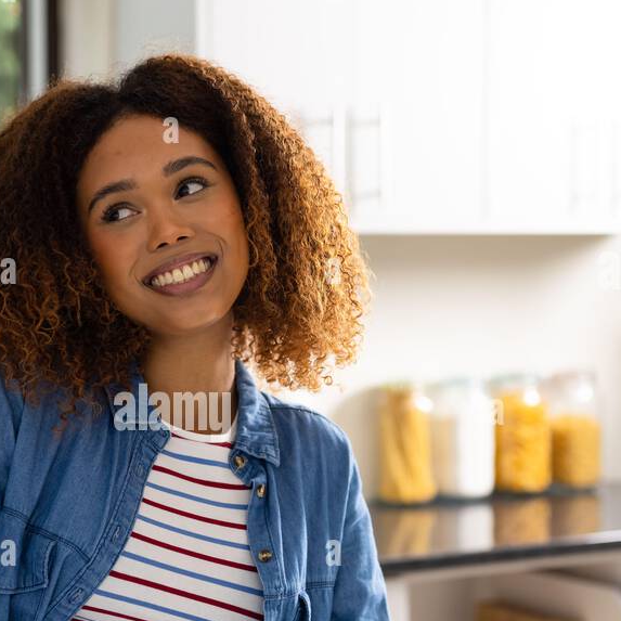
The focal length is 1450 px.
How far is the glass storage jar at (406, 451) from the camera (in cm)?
308.4
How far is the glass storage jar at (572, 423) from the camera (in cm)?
327.9
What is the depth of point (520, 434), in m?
3.199
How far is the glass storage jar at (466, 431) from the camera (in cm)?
310.7
